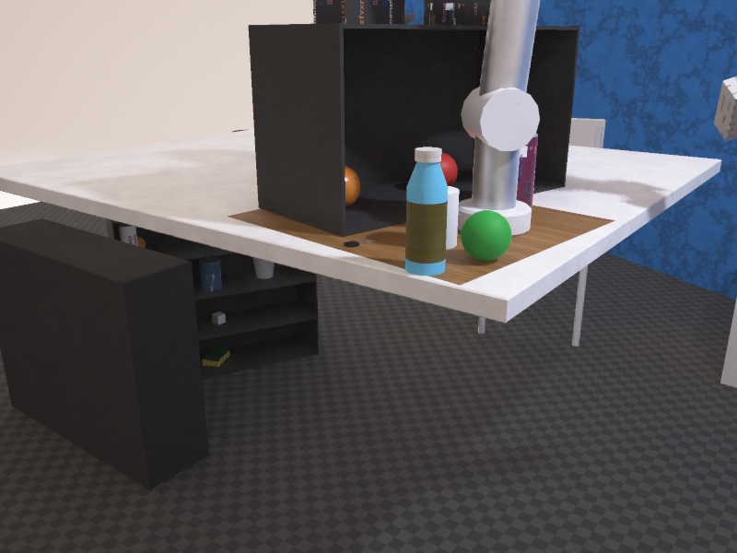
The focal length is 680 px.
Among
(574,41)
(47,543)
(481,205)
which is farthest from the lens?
(47,543)

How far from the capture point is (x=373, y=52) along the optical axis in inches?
46.65

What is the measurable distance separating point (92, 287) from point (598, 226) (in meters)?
1.297

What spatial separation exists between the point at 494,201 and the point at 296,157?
29.4 cm

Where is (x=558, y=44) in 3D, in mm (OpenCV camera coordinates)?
(337, -411, 1208)

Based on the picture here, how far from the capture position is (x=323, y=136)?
3.074 feet

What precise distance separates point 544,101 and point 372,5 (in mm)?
449

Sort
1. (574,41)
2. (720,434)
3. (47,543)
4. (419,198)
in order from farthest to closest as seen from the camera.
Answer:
(720,434)
(47,543)
(574,41)
(419,198)

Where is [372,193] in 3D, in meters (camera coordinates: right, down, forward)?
(0.007, -0.146, 1.193)

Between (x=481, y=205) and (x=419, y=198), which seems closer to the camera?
(x=419, y=198)

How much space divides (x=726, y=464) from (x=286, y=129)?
67.03 inches

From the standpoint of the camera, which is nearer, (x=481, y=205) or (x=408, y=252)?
(x=408, y=252)

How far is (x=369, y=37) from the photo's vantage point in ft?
3.844

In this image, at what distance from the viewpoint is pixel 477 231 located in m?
0.820

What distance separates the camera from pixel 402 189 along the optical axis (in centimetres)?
122.2

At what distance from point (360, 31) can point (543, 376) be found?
66.22 inches

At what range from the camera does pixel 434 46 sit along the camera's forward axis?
127.2 centimetres

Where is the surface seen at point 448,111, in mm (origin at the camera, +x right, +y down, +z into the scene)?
(156, -325, 1338)

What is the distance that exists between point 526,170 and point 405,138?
0.973 ft

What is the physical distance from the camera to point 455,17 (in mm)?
1059

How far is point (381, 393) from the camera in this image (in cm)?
238.2

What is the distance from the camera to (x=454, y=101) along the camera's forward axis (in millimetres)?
1343

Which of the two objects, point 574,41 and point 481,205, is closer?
point 481,205
